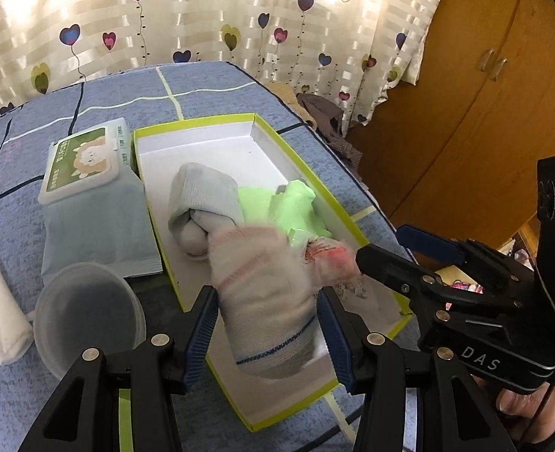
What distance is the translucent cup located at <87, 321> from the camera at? 0.092 m
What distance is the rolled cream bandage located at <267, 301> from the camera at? 0.094 m
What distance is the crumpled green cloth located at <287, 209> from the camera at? 0.215 m
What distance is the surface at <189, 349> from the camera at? 0.070 m
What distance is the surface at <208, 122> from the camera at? 0.261 m
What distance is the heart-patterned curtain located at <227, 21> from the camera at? 0.449 m
